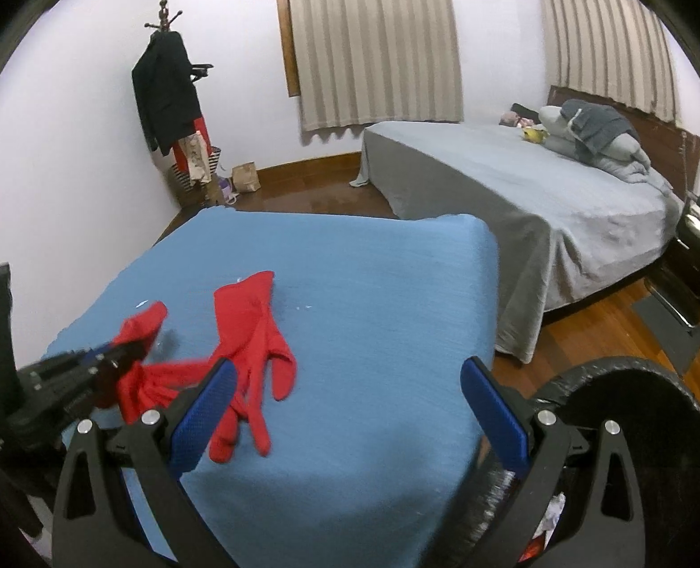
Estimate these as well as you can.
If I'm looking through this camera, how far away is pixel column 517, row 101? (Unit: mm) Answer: It's 2058 mm away.
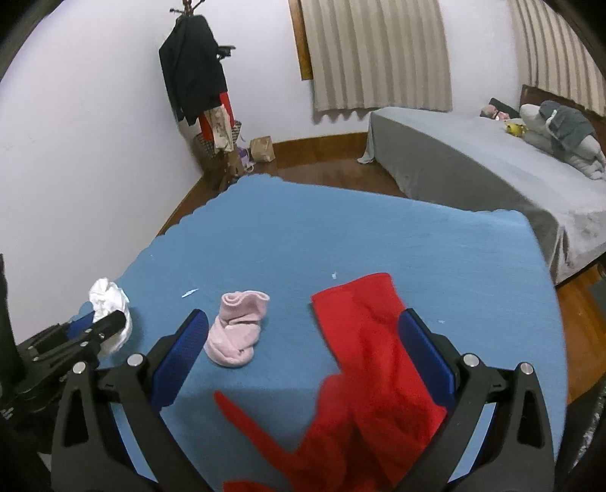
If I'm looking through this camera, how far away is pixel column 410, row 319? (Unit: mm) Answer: It's 94 mm away.
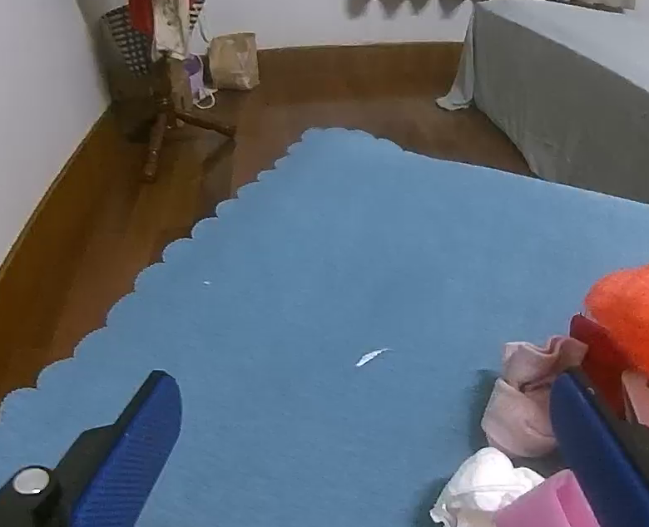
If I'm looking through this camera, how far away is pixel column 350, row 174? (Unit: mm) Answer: It's 478 mm away.
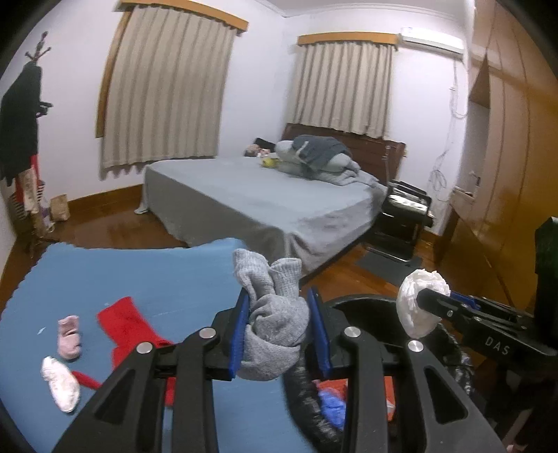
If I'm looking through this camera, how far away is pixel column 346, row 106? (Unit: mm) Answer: It's 2156 mm away.
